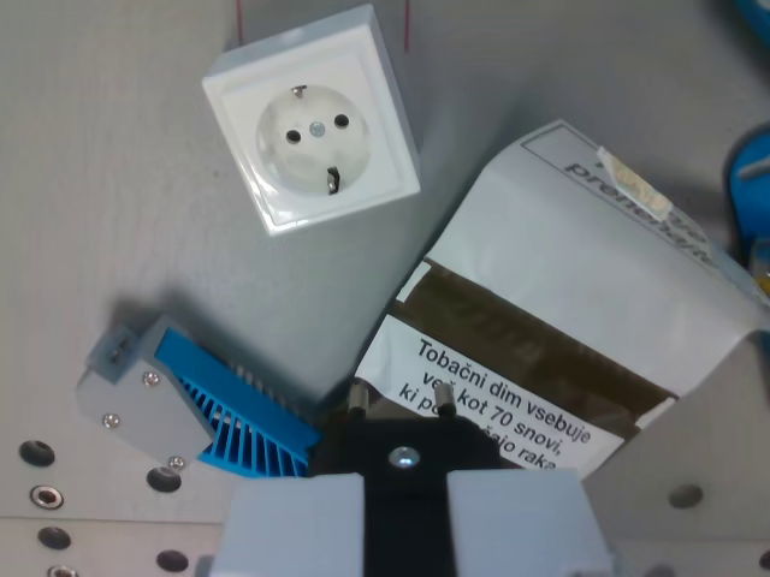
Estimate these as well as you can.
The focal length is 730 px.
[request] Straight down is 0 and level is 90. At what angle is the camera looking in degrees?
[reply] 27°
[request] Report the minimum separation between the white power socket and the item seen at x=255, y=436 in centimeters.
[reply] 8.5 centimetres
